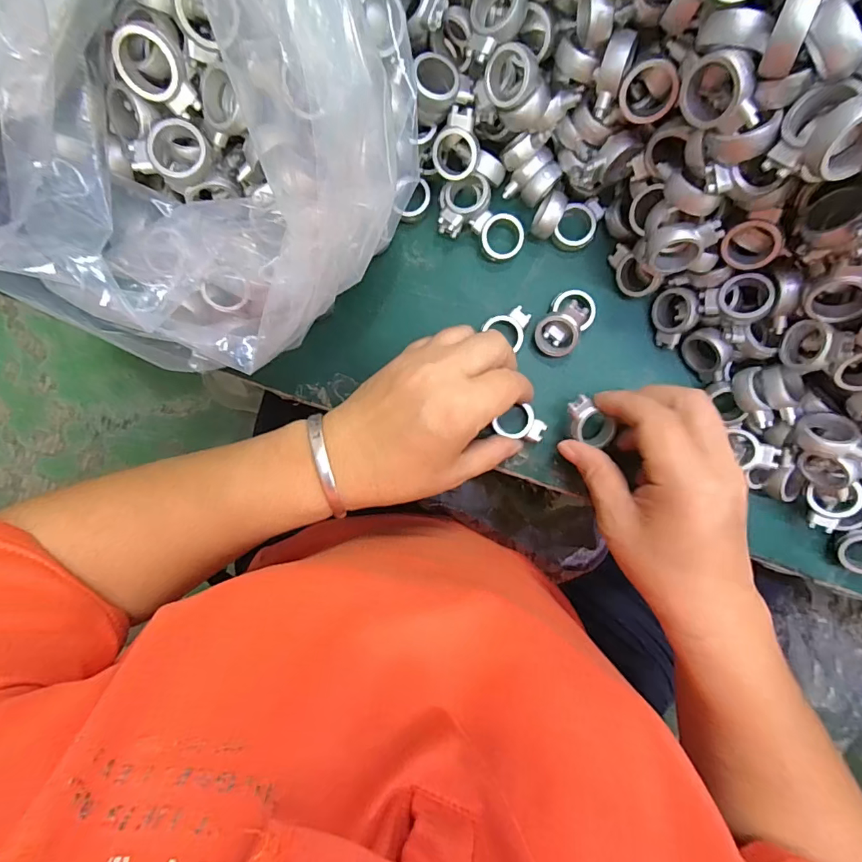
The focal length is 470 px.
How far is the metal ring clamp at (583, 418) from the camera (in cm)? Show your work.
Edge pixels: (591, 398), (591, 446)
Physical span ≈ 2.8 cm
Span in the image = 446 - 398 = 48 px
Distance = focal length * physical span / span in the image = 470 * 2.8 / 48 = 27.4 cm
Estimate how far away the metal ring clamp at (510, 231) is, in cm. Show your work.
Edge pixels: (472, 230), (524, 230)
Physical span ≈ 3.2 cm
Span in the image = 524 - 472 = 52 px
Distance = focal length * physical span / span in the image = 470 * 3.2 / 52 = 28.9 cm
